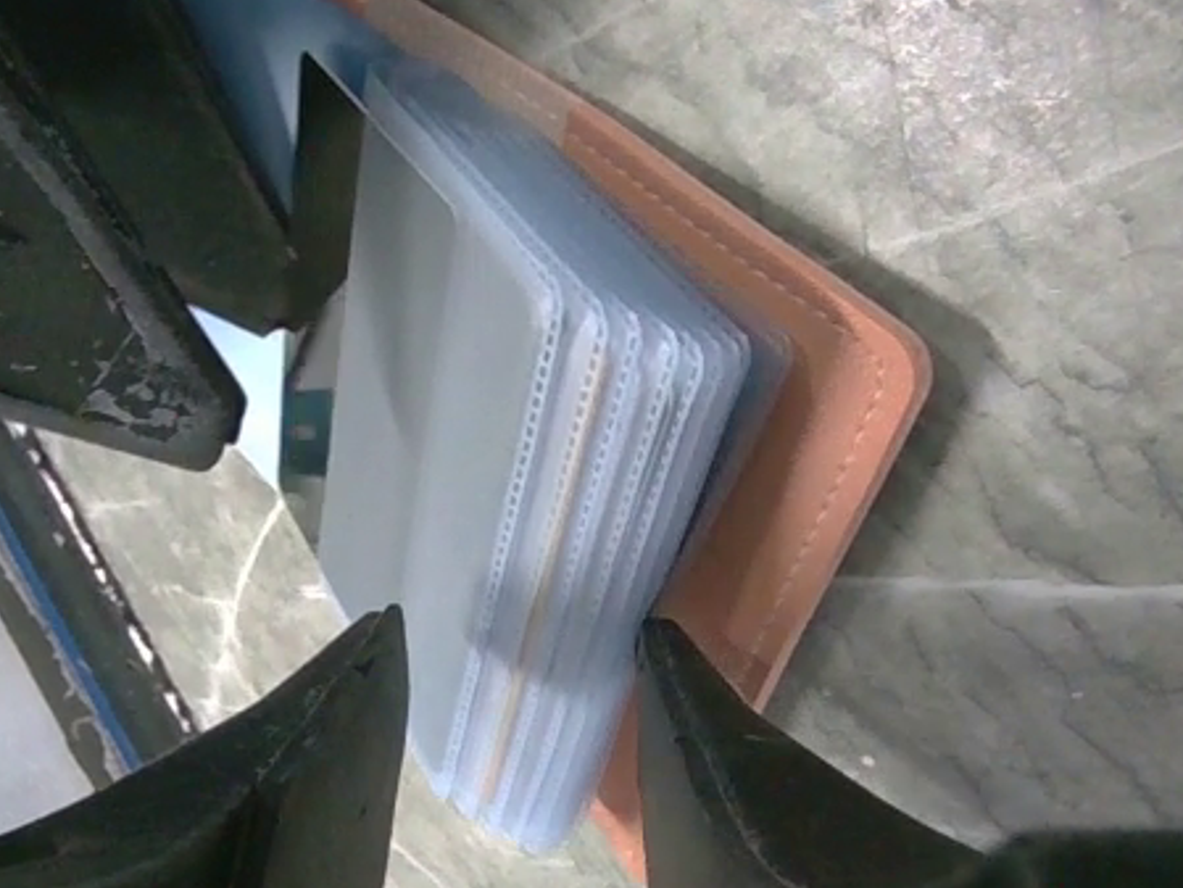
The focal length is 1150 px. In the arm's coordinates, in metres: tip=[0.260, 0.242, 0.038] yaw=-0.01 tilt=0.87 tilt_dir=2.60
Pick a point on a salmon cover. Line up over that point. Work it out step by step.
Salmon cover: at (820, 417)
Where the gripper would land: (514, 641)
Gap right in the picture ≈ 0.030 m
Gap up in the picture ≈ 0.034 m
Picture right, in the arm's axes = (cos(yaw), sin(yaw)) = (cos(-0.01), sin(-0.01)) = (1.000, -0.010)
Picture up, in the arm's axes = (-sin(yaw), cos(yaw)) = (0.010, 1.000)
Move = gap right × picture right + gap up × picture up = 0.030 × (1.000, -0.010) + 0.034 × (0.010, 1.000) = (0.030, 0.034) m
Target = tip + move = (0.260, 0.242) + (0.030, 0.034) = (0.290, 0.276) m
Distance to move = √(0.030² + 0.034²) = 0.045 m
Lined up before moving (within 0.02 m)? 0.045 ≥ 0.02, so no
